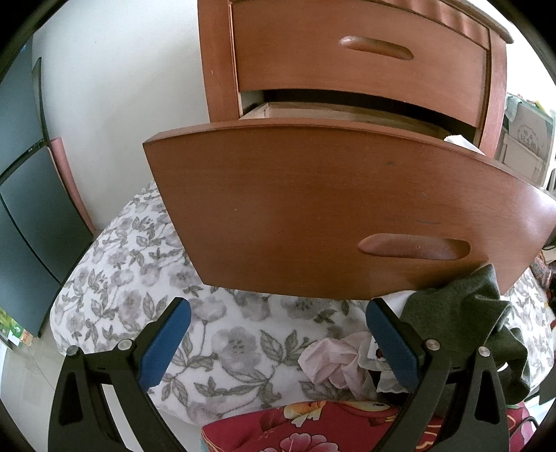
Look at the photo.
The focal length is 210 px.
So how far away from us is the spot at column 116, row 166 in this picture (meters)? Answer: 0.782 meters
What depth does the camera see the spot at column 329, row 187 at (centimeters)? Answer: 10.2 centimeters
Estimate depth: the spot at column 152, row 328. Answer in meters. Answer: 0.076 meters
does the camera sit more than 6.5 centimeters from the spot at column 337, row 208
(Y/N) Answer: Y
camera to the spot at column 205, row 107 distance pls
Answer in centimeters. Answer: 57.1 centimeters
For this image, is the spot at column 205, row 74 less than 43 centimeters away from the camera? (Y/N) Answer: Y
